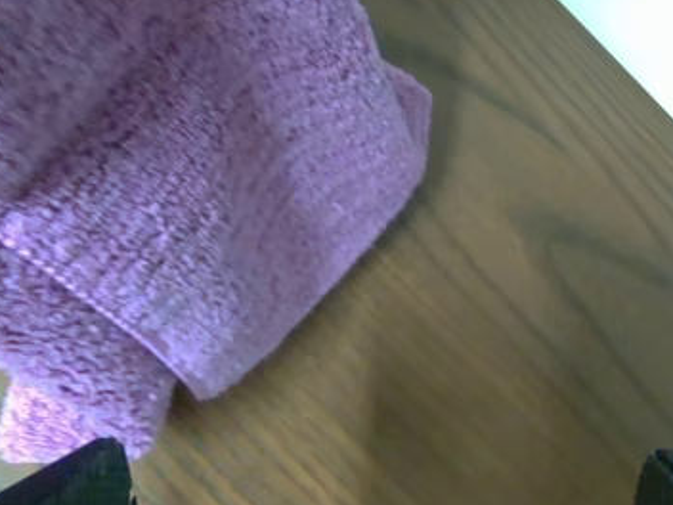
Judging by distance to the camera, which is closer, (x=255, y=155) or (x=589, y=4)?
(x=255, y=155)

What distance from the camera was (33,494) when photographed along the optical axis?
7.5 centimetres

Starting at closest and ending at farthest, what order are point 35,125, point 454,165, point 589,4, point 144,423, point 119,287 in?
1. point 35,125
2. point 119,287
3. point 144,423
4. point 454,165
5. point 589,4

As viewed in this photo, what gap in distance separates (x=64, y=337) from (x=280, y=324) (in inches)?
3.02

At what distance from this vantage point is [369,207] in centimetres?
20.3

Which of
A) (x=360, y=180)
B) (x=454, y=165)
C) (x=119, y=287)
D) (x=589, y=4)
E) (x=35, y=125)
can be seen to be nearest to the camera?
(x=35, y=125)

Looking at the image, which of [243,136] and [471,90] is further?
[471,90]

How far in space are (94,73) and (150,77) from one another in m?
0.01

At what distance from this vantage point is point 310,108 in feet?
0.50

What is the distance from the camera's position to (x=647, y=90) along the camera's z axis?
298 millimetres

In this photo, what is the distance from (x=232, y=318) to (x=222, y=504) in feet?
0.23

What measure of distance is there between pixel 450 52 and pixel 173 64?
18.1cm

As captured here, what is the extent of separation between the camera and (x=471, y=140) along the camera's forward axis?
263 mm

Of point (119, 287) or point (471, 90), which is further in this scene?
point (471, 90)

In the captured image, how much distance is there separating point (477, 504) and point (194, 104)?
17.1cm

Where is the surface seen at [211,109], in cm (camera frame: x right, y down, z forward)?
(-2.6, -3.0, 13.3)

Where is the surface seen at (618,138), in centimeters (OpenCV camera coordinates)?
(13.3, -5.4, 28.4)

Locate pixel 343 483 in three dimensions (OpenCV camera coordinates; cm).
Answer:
(0.3, 7.9, 21.1)

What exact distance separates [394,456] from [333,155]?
0.11 m

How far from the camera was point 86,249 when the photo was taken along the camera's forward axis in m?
0.12

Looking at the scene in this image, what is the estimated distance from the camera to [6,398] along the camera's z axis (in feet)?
0.58

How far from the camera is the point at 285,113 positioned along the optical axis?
149 mm

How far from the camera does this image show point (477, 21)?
0.927 feet
